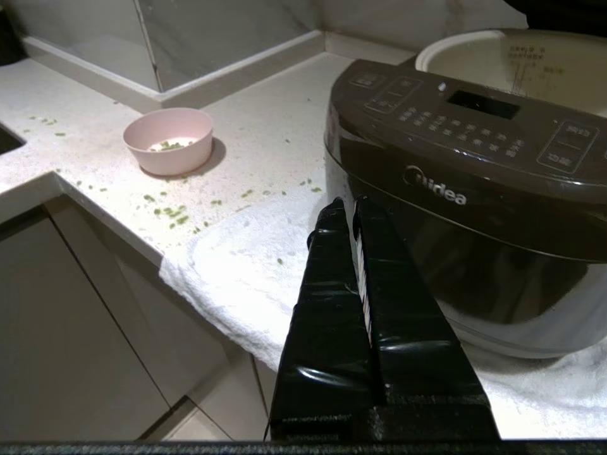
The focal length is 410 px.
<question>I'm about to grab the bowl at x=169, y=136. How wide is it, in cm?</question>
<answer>12.1 centimeters</answer>
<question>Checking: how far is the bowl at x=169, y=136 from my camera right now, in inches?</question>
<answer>23.4 inches</answer>
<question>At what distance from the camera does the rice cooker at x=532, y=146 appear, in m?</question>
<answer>0.217 meters</answer>
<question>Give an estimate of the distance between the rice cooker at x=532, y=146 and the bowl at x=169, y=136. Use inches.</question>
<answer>20.3 inches</answer>
